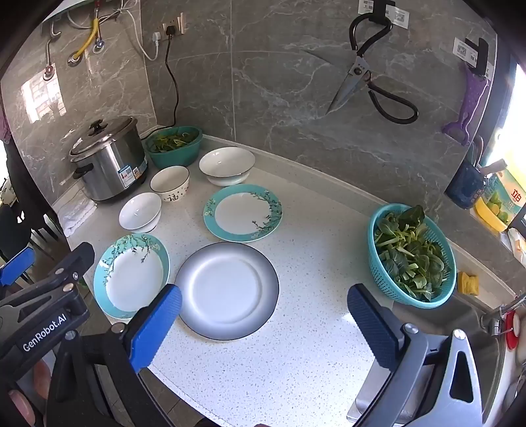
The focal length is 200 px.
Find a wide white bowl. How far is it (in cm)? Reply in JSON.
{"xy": [227, 165], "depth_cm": 54.7}
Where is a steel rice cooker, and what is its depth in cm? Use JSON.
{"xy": [107, 159], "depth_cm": 36.6}
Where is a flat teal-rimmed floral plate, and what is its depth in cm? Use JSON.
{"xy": [242, 212], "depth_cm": 44.5}
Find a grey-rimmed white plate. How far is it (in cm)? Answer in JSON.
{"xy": [227, 290], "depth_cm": 33.1}
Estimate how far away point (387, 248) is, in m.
0.331
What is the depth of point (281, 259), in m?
0.372
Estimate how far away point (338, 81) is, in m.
0.292
